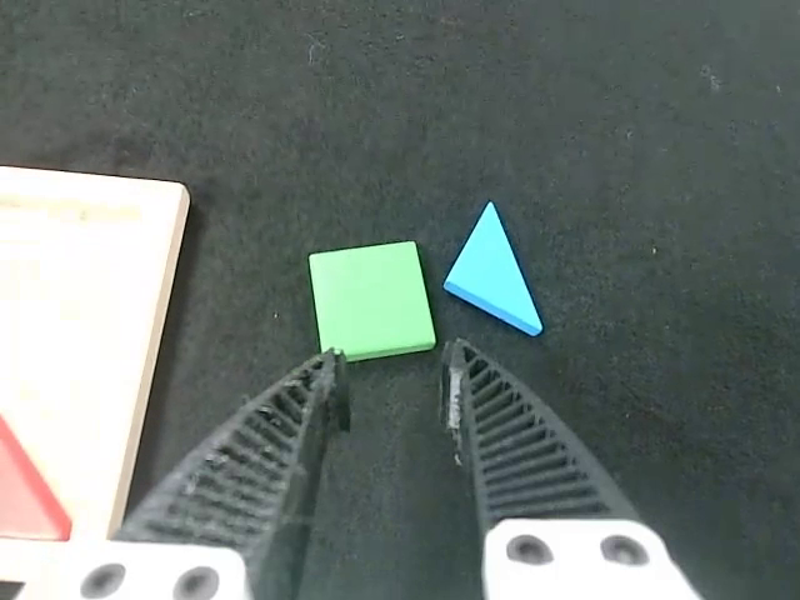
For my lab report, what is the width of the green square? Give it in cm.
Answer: 3.5 cm
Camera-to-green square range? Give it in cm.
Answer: 17.9 cm
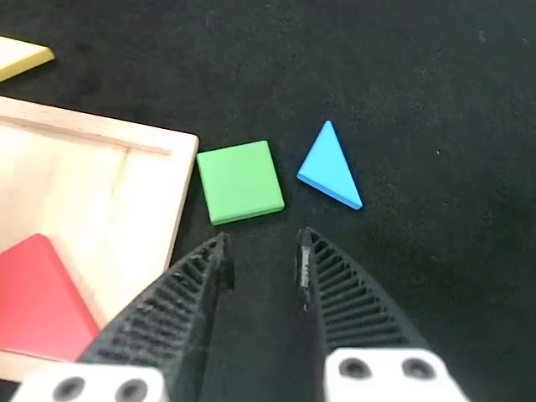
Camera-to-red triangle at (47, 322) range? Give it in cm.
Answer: 16.1 cm
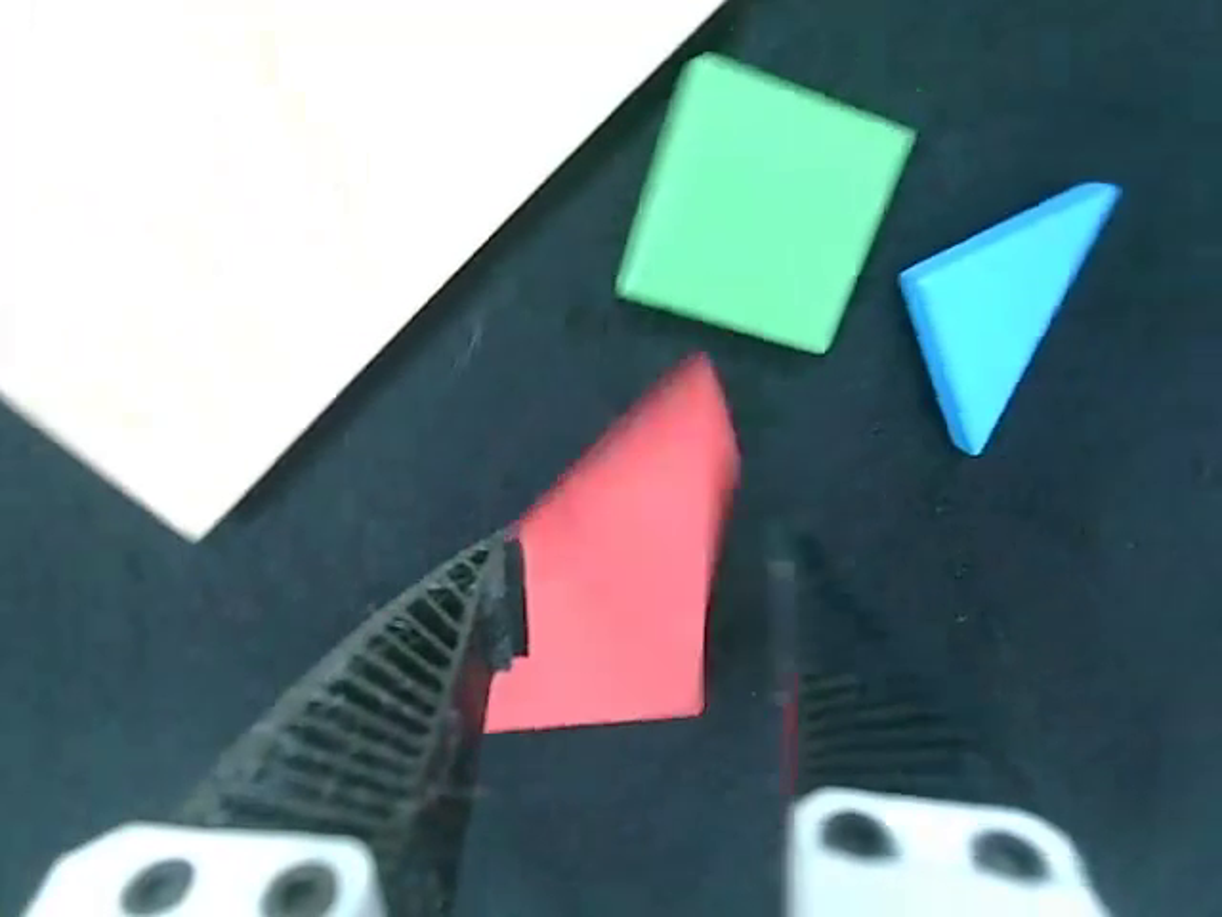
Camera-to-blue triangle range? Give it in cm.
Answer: 14.3 cm
